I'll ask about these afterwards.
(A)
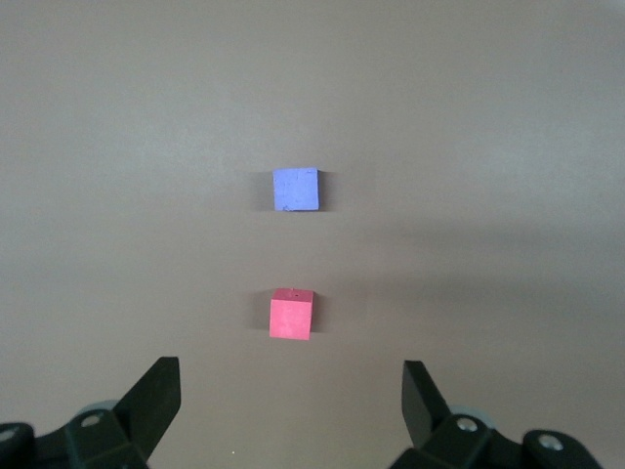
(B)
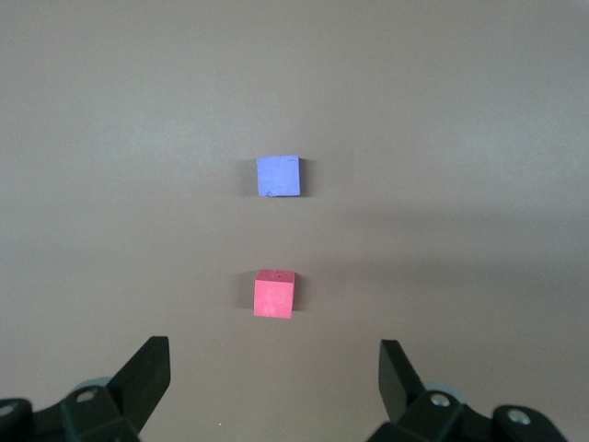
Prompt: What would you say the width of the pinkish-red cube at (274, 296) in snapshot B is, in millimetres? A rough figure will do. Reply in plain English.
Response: 62 millimetres, roughly.

